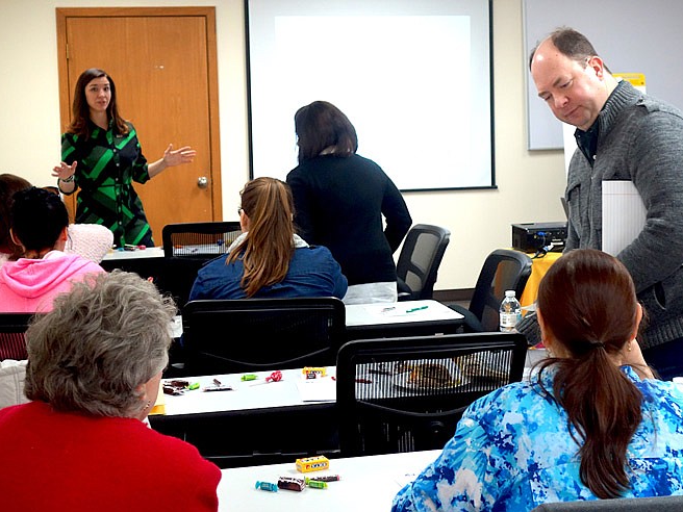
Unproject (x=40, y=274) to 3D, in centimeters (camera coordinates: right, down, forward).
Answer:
(-99, 6, 315)

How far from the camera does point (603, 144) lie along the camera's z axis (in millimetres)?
2515

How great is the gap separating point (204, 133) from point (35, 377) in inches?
250

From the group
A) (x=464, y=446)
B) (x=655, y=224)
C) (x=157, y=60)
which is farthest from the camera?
(x=157, y=60)

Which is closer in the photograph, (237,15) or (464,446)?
(464,446)

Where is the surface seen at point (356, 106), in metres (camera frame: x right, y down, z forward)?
(0.12, -1.23, 7.87)

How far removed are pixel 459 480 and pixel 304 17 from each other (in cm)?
665

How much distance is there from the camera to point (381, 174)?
435 centimetres

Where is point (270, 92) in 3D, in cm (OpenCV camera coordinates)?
(-58, -133, 775)

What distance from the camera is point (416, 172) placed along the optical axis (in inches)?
315

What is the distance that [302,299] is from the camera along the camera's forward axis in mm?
3129

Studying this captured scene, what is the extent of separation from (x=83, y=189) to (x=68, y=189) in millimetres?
345

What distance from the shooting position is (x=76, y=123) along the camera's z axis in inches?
228

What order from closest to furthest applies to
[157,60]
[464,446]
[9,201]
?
[464,446], [9,201], [157,60]

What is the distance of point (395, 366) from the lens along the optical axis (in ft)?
7.73

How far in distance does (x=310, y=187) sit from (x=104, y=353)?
2.72m

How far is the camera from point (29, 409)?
1.50 m

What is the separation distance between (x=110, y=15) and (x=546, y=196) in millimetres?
3890

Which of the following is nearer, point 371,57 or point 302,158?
point 302,158

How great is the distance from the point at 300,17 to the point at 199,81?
965mm

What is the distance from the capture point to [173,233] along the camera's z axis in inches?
202

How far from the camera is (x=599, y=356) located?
1.46m

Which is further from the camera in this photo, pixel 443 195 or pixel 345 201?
pixel 443 195
